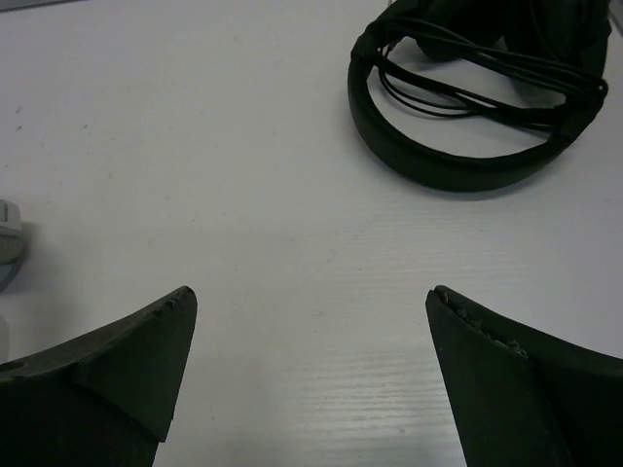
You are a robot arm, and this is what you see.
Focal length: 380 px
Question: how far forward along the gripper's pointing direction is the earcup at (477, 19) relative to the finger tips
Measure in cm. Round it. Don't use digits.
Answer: twenty-three centimetres

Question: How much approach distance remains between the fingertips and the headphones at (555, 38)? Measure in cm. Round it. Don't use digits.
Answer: eighteen centimetres

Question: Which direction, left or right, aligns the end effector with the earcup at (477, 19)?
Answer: right

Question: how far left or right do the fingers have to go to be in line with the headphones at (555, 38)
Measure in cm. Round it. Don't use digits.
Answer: right by sixteen centimetres

